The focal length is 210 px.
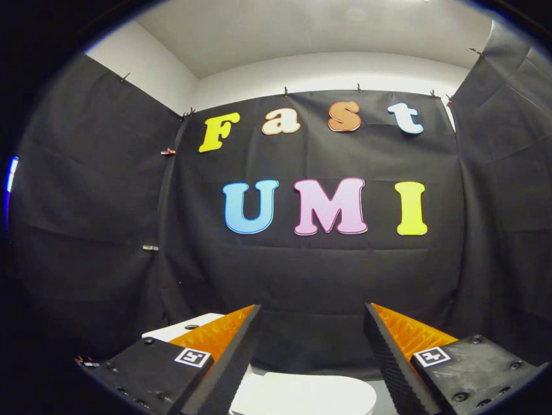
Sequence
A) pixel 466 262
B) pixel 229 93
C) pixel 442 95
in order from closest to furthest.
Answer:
pixel 466 262, pixel 442 95, pixel 229 93

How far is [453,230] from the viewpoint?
73.9cm

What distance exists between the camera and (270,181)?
3.577ft

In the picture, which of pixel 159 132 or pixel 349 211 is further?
pixel 159 132

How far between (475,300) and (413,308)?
0.351m

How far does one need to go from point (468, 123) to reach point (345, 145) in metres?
0.782

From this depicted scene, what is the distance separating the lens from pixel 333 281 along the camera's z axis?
88.4 centimetres

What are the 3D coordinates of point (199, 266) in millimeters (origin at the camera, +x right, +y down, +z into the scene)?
(-457, 378, 1109)

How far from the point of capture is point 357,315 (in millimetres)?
811

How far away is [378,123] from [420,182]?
1.516 feet

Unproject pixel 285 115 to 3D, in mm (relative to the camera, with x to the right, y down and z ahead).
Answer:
(34, -661, 1184)

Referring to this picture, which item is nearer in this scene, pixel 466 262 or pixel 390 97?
pixel 466 262

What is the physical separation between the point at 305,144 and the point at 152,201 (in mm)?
1051

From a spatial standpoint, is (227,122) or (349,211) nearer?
(349,211)

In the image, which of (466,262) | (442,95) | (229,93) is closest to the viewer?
(466,262)

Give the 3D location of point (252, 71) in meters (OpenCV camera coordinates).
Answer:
(-0.344, -1.608, 1.705)

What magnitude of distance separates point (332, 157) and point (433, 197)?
1.897 feet

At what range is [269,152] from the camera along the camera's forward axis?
1139 millimetres

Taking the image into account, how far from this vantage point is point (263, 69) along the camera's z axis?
5.475ft

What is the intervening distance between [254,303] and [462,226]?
1.183m

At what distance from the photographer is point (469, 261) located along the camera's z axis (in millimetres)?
636

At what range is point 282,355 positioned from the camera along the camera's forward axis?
87.3cm

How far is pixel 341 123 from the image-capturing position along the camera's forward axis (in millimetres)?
1061
